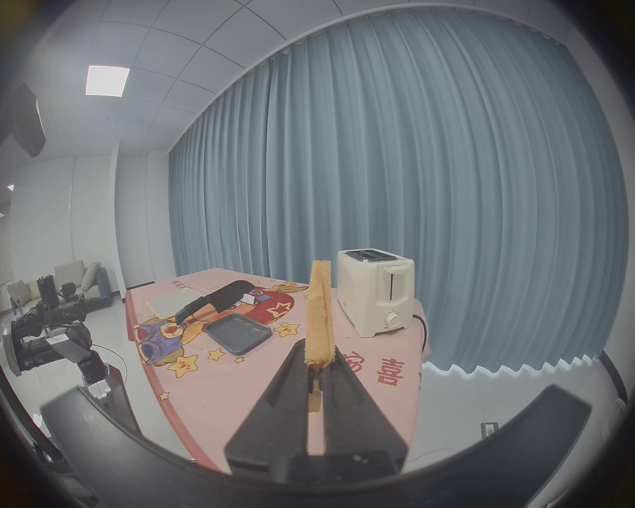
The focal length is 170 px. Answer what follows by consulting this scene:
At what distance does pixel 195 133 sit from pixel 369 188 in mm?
2846

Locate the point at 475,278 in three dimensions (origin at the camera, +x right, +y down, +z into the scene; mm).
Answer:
(880, 136, 743)

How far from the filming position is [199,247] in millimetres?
2176

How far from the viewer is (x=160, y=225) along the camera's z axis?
8.883 ft

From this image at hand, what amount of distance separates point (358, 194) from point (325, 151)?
39.4 centimetres

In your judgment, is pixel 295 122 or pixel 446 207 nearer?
pixel 446 207

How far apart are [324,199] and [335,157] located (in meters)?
0.29

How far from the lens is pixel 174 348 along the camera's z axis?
28.0cm

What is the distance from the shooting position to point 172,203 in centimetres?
262.9

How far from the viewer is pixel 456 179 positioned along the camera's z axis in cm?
73.2

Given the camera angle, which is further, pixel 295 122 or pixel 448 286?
pixel 295 122

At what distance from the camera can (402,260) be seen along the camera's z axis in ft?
1.11

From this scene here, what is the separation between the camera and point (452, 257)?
0.81 meters

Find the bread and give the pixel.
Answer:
(320, 316)

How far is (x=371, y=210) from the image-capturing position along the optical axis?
3.201ft

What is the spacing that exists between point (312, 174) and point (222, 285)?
0.90 meters

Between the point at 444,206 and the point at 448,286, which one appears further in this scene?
the point at 448,286

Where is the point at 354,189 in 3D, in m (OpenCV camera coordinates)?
(0.233, -0.409, 1.036)
